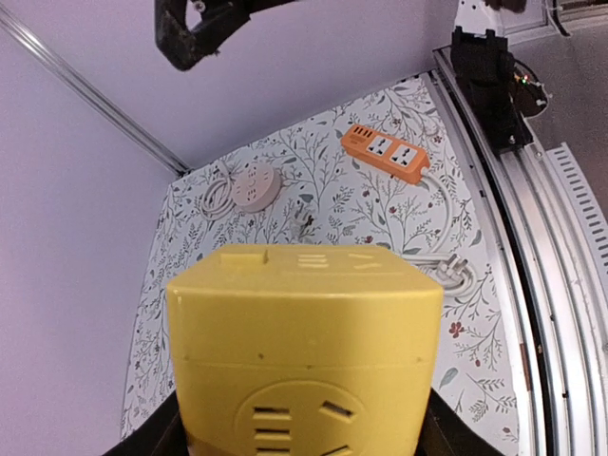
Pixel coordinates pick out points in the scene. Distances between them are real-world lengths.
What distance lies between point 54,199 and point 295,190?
1.659 ft

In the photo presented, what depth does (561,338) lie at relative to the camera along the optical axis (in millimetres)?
265

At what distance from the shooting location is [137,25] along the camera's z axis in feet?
1.75

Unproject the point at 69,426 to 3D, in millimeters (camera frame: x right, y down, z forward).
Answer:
(-441, 386, 424)

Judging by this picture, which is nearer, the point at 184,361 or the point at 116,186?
the point at 184,361

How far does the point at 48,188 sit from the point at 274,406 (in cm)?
71.0

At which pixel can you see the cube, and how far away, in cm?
[304, 352], 5.9 cm

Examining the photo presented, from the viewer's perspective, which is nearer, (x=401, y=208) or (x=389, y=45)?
(x=401, y=208)

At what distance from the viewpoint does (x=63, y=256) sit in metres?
0.53

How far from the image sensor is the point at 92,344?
0.54 m

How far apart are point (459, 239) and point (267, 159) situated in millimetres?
430

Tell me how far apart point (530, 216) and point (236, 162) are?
0.60 m

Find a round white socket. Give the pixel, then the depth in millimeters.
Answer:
(252, 188), 610 millimeters

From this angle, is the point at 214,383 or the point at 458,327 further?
the point at 458,327

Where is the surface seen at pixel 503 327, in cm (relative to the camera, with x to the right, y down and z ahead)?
(23.3, 12.0, 31.0)

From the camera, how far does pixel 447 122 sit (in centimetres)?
48.8

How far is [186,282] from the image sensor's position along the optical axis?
0.205 feet

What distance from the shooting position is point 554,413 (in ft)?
0.77

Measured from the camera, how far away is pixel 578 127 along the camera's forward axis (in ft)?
1.16
